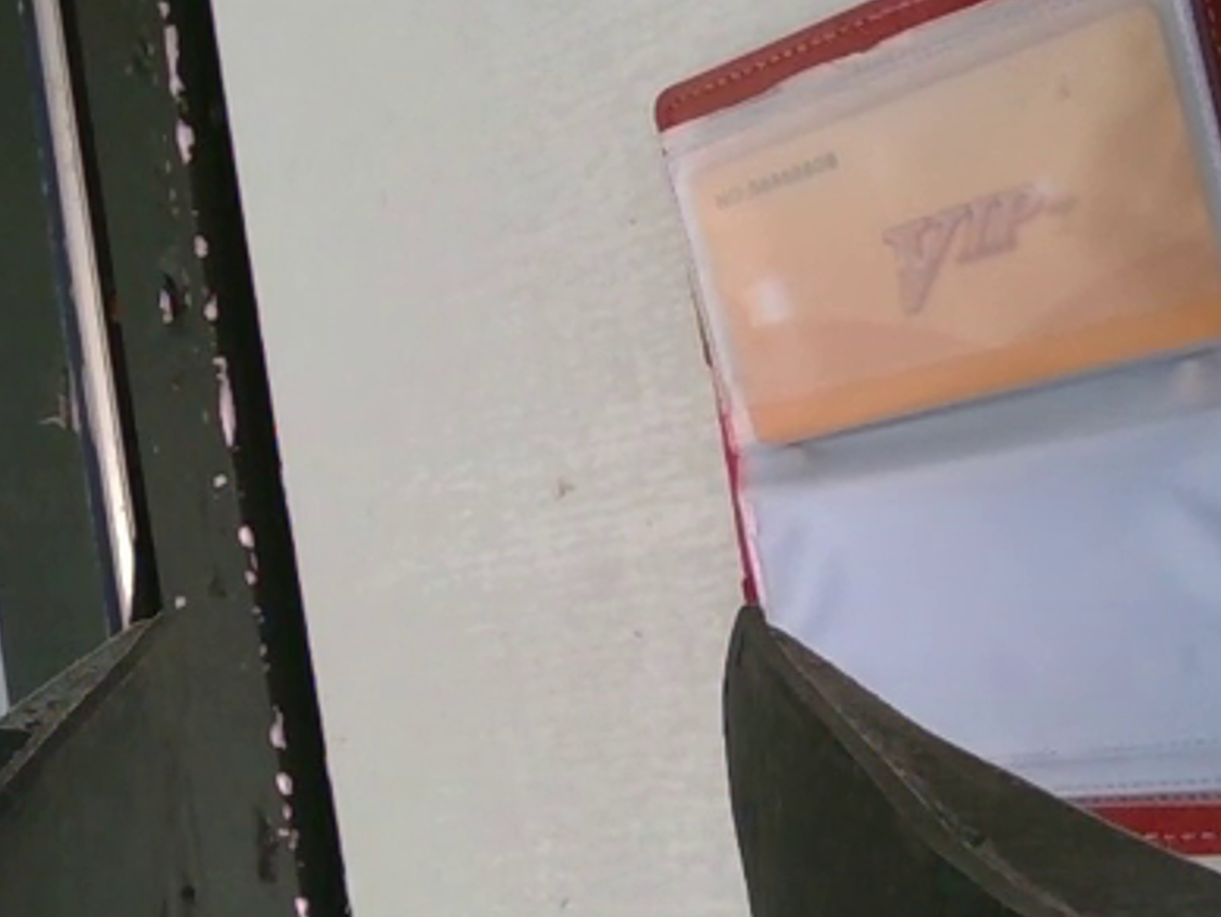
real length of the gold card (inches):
3.4
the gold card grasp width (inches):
2.2
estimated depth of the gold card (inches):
9.3
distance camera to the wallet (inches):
9.2
